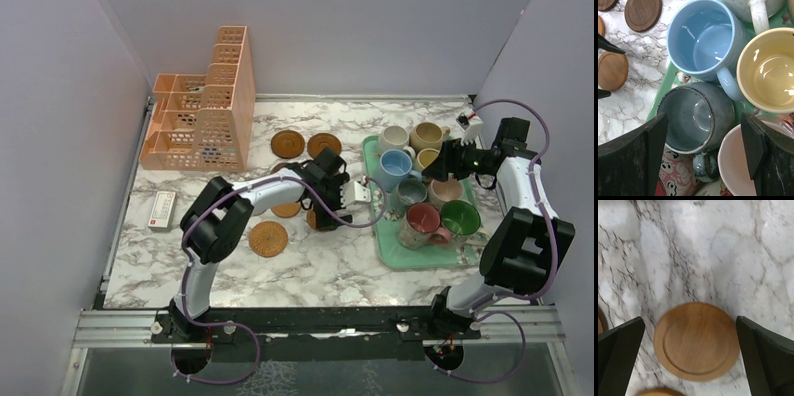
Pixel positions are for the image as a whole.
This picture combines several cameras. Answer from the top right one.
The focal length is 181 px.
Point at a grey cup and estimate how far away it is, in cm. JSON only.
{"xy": [691, 116], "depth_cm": 28.9}
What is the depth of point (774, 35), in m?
0.177
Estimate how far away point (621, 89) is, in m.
0.374
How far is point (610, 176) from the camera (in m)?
0.063
